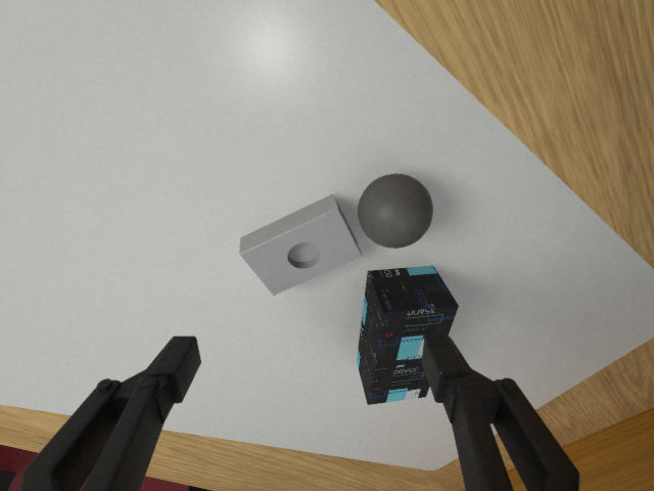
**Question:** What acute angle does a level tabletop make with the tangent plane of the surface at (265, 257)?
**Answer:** ~0°

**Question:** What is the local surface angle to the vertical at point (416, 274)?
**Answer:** ~0°

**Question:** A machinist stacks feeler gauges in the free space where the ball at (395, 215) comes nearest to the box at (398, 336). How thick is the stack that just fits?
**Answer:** ~4 cm

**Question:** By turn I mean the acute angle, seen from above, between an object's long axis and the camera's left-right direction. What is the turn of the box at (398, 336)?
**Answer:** ~89°

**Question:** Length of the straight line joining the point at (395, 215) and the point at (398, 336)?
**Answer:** ~9 cm

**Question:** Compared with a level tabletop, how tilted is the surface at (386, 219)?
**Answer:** ~36°

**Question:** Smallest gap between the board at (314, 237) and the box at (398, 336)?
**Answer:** ~3 cm

